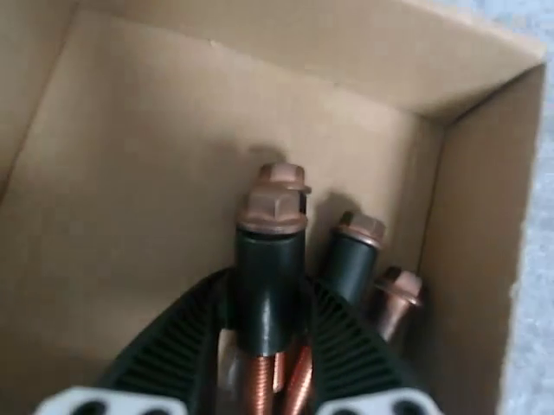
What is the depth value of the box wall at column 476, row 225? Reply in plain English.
The box wall at column 476, row 225 sits about 0.122 metres away.
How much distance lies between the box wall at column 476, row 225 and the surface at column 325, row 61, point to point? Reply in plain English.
Around 0.076 metres.
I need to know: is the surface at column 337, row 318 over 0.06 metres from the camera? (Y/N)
Y.
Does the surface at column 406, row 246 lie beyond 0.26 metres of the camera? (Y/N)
N.
